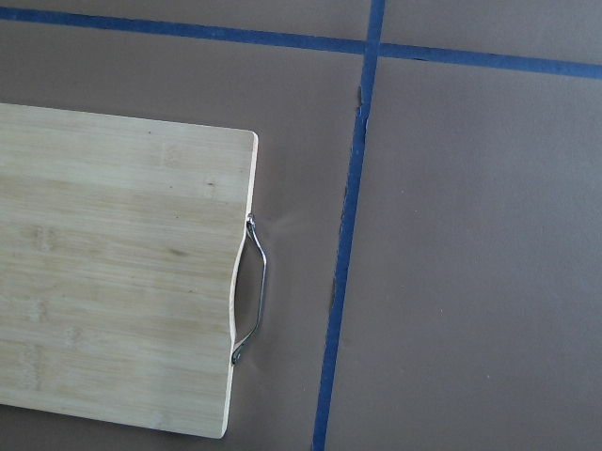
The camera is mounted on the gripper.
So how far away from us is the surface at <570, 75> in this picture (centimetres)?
32.2 centimetres, roughly.
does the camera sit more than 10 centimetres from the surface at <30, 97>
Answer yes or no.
Yes
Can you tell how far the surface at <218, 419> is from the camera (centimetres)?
34.3 centimetres from the camera.
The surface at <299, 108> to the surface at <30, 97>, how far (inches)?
Estimated: 8.7 inches.
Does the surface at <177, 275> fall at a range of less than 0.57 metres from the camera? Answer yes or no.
Yes
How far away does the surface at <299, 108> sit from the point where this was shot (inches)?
Roughly 13.3 inches from the viewpoint.
